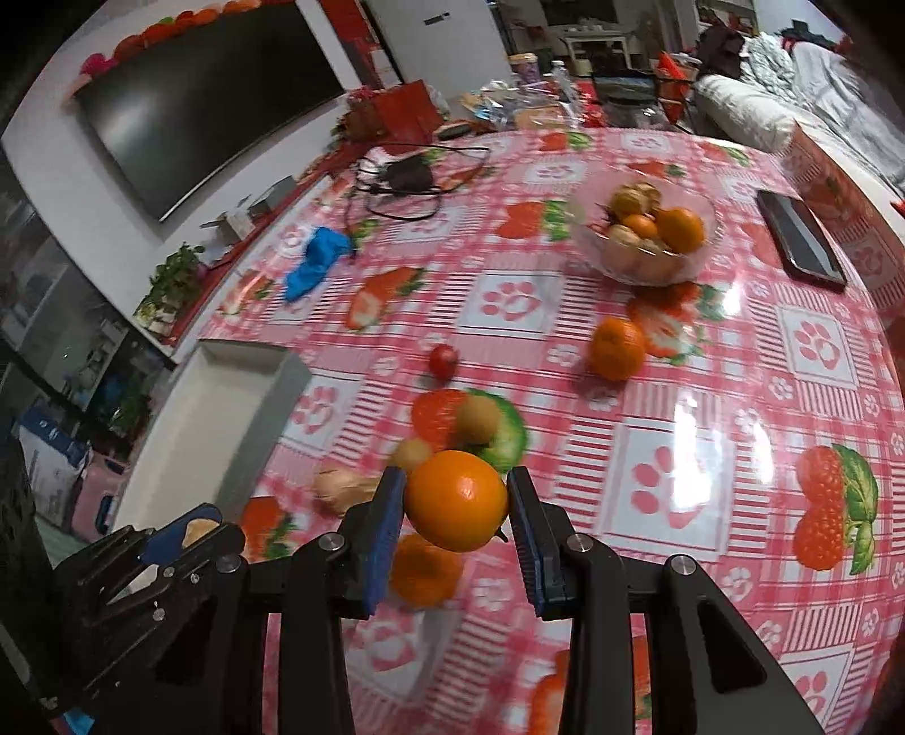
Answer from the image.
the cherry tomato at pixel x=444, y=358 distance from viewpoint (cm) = 22
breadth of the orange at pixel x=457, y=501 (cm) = 3
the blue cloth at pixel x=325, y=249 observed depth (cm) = 37
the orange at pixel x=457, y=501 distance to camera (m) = 0.10
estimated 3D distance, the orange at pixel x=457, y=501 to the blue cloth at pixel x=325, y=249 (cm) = 37
